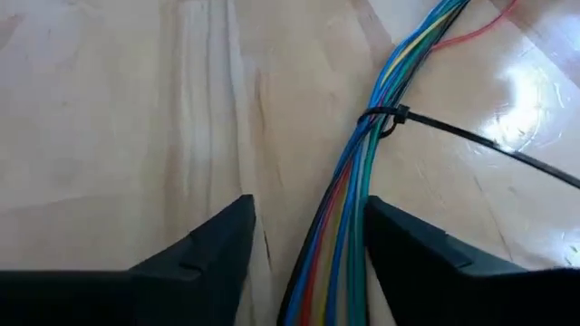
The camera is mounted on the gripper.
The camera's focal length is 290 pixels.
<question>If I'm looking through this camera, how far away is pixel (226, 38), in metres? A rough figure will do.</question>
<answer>0.16 metres</answer>
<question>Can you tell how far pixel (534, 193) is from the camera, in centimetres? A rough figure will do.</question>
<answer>12 centimetres</answer>
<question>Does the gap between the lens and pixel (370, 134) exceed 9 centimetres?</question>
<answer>Yep</answer>
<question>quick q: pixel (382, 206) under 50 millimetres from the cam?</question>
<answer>Nope</answer>
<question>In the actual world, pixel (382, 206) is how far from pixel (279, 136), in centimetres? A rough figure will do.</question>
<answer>5 centimetres</answer>
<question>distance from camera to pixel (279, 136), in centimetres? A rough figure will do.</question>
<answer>12 centimetres</answer>
